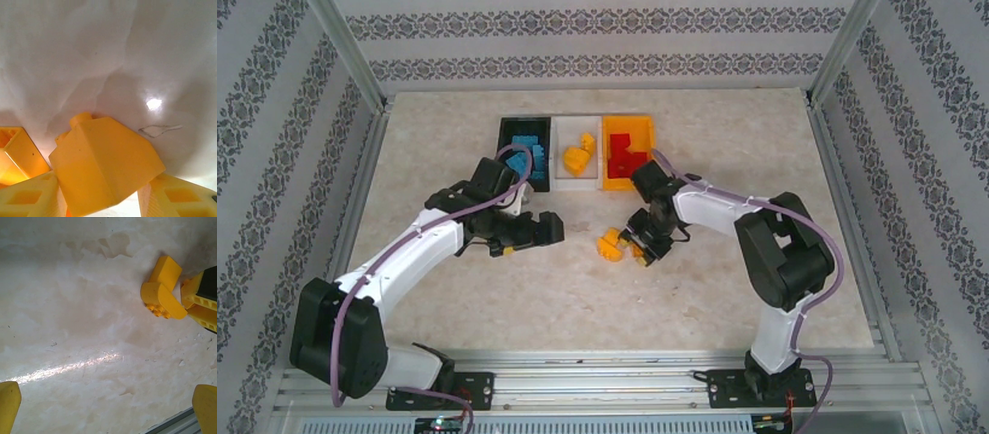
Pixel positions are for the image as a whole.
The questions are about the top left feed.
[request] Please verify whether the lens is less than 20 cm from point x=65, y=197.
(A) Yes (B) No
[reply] A
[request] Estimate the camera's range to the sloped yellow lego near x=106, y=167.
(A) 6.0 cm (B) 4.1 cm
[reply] A
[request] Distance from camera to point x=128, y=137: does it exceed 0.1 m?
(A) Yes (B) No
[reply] B
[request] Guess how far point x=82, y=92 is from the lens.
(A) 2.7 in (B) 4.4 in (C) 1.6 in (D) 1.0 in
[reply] A
